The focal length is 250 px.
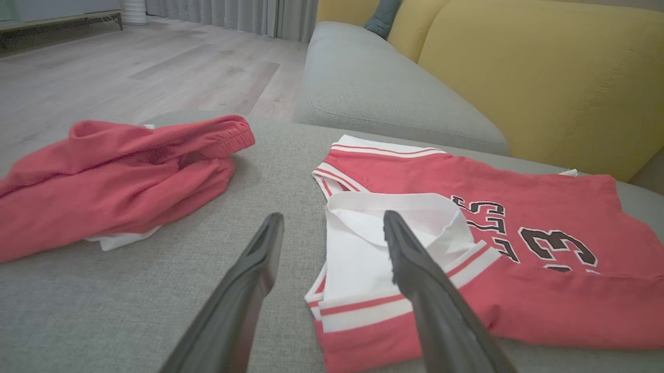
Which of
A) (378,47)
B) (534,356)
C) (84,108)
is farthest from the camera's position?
(378,47)

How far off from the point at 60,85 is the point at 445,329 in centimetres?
185.1

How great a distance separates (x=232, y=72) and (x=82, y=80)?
0.83 meters

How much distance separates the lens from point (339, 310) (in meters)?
0.15

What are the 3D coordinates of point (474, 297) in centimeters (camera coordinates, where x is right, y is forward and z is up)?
(9.6, 16.9, -6.8)

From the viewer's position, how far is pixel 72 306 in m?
0.15

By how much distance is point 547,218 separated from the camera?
282 mm

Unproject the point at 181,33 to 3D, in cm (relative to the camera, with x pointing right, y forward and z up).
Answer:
(-150.6, 244.4, 163.7)

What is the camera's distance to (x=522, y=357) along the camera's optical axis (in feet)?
0.55

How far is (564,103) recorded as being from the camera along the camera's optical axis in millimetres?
565

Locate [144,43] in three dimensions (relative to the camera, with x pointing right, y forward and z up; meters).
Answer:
(-1.511, 1.955, 1.246)

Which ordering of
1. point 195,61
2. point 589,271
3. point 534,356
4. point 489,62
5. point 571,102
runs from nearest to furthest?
point 534,356 < point 589,271 < point 571,102 < point 489,62 < point 195,61

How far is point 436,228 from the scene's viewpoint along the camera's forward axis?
8.66 inches

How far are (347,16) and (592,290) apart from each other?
2.78 m

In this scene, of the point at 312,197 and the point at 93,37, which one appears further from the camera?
the point at 93,37

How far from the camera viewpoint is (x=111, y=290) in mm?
156

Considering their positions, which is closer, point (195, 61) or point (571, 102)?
point (571, 102)

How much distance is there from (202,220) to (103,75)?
69.17 inches

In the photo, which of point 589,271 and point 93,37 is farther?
point 93,37

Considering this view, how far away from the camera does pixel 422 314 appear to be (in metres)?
0.07

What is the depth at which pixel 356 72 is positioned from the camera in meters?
0.77

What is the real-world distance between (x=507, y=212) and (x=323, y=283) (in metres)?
0.23

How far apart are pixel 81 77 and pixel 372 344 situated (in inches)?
74.72
